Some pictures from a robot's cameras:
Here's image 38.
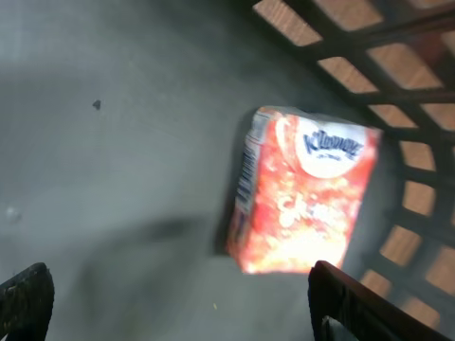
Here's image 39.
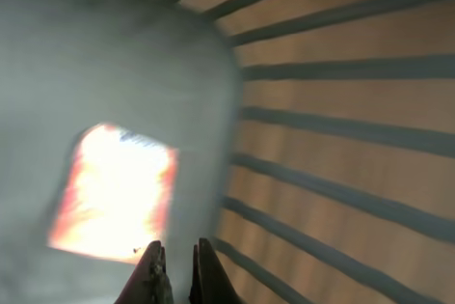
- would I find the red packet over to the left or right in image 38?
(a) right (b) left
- a
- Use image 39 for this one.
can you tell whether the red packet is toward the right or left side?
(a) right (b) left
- b
